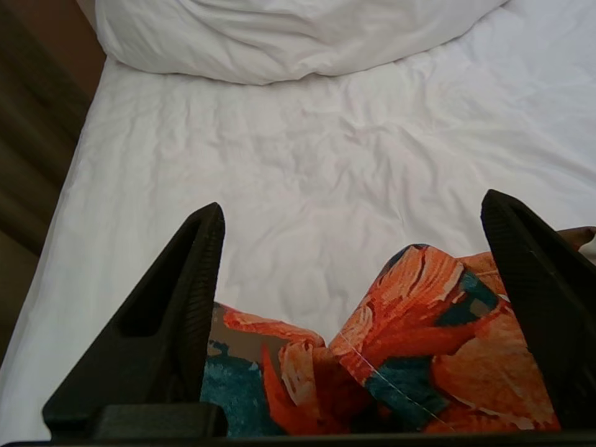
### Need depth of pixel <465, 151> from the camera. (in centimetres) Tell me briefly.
Pixel <465, 151> appears at a camera distance of 59.1 centimetres.

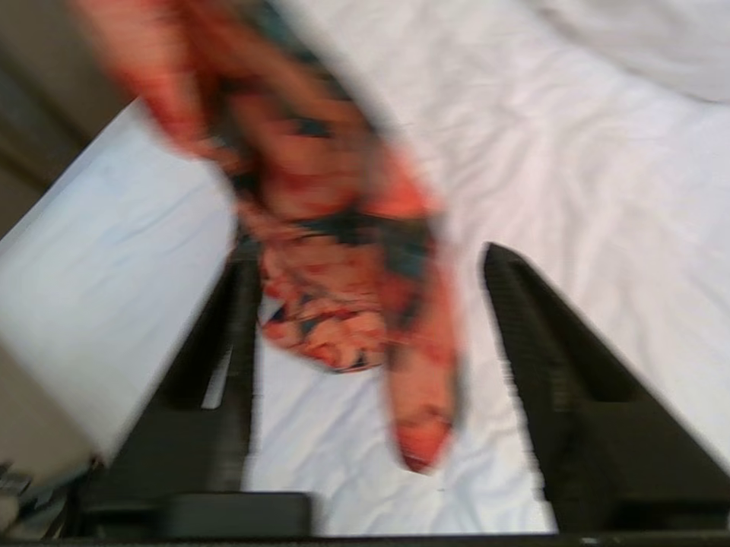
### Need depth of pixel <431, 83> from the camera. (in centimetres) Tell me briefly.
Pixel <431, 83> appears at a camera distance of 90.1 centimetres.

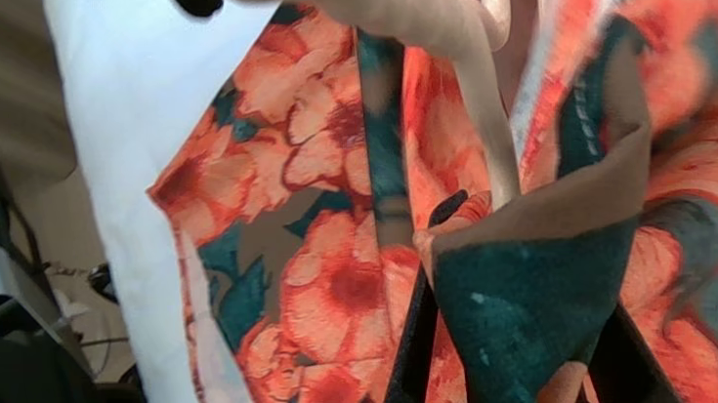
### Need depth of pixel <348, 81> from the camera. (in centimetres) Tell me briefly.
Pixel <348, 81> appears at a camera distance of 42.7 centimetres.

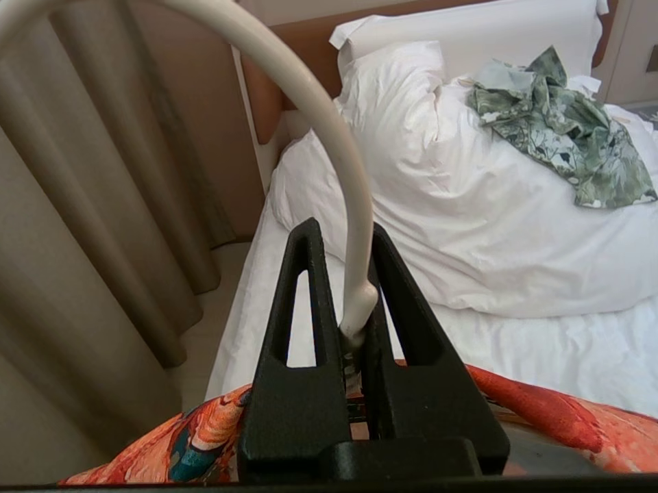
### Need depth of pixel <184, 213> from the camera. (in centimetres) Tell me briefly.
Pixel <184, 213> appears at a camera distance of 199.8 centimetres.

